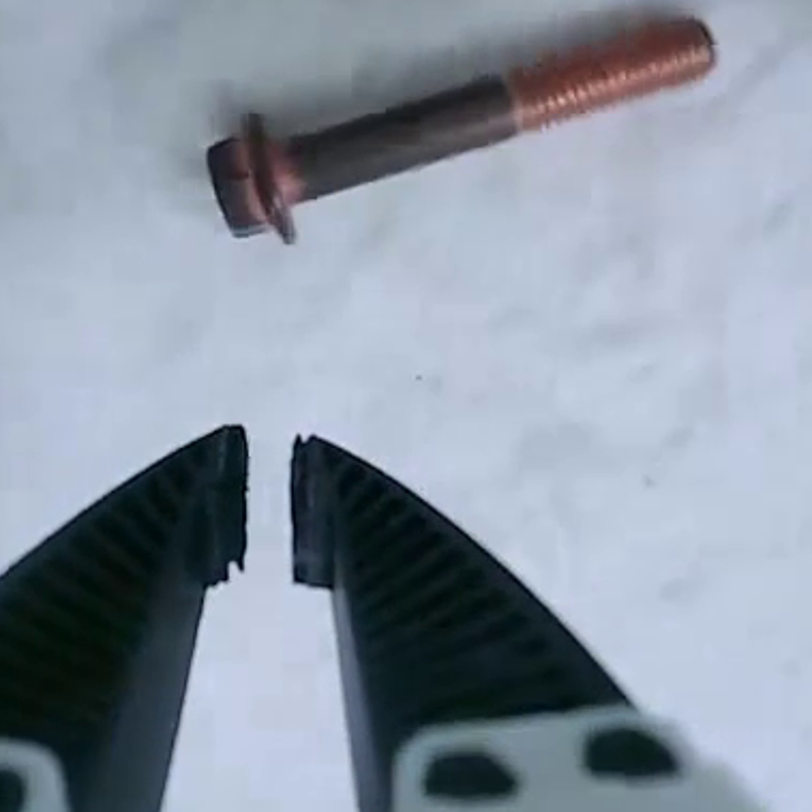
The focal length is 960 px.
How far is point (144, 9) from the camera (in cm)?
14.7
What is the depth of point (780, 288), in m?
0.161
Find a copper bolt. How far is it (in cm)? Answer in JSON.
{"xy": [266, 174], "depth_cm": 14.9}
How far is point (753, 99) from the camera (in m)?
0.150
